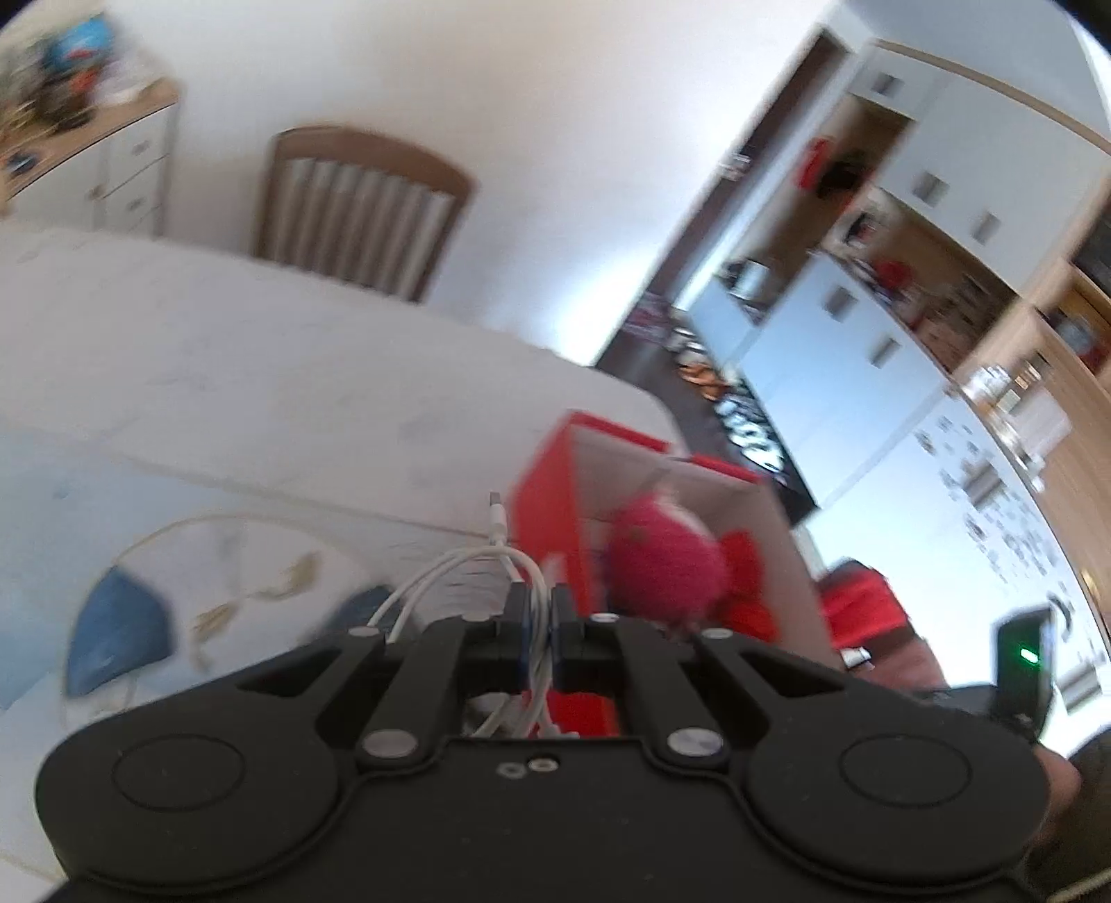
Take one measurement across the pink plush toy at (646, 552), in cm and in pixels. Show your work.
True span ≈ 9.1 cm
Edge pixels: (612, 522), (710, 608)
Apparent span = √((710 − 612)² + (608 − 522)²) = 130 px
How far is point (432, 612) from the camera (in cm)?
33.3
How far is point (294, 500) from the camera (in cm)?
33.6
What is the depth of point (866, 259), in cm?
208.7
